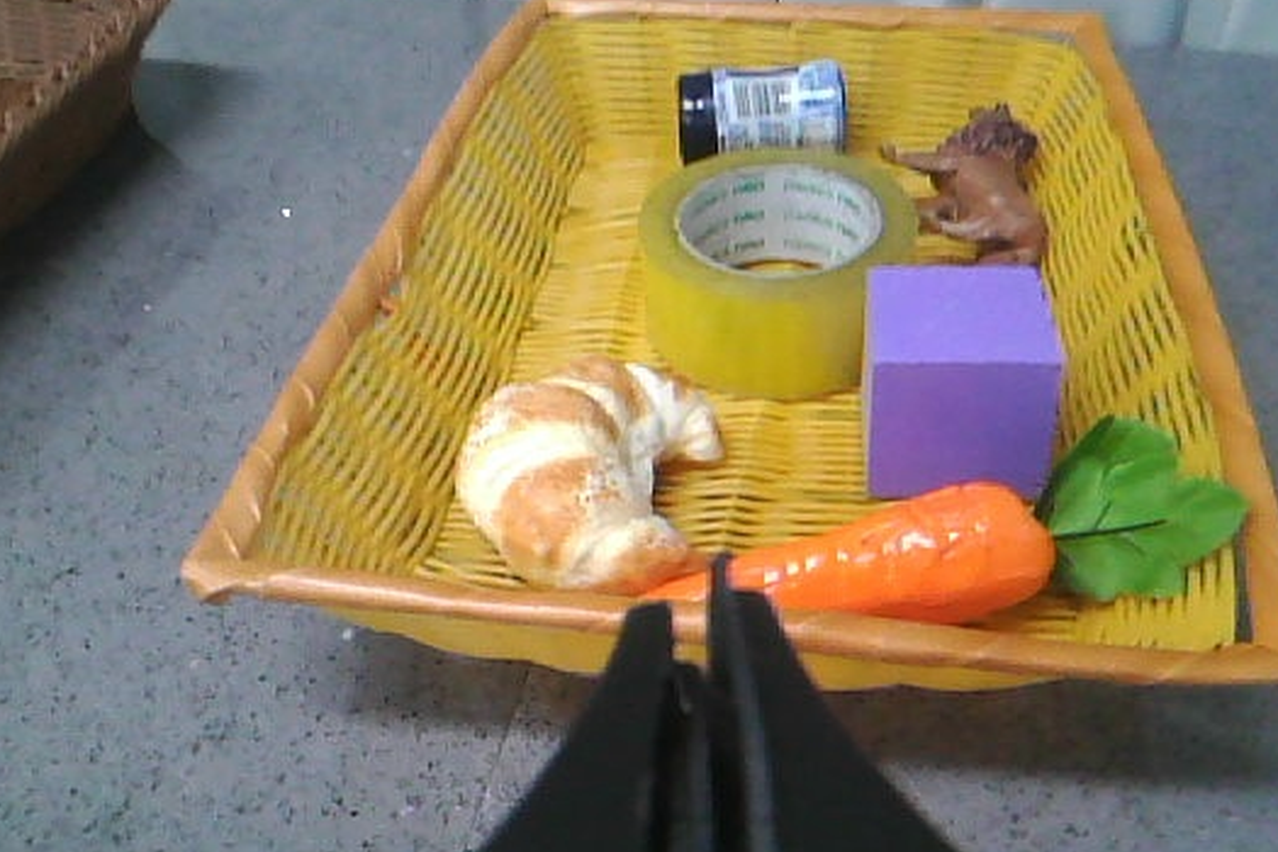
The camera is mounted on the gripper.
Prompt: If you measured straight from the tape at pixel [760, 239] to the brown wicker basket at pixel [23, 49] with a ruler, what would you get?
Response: 42.0 cm

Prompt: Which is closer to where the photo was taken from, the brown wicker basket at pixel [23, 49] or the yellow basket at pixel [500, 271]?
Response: the yellow basket

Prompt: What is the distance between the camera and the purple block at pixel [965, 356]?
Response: 38.0 cm

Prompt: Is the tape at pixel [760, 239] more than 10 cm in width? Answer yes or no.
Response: no

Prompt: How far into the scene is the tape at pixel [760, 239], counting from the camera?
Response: 51.9 cm

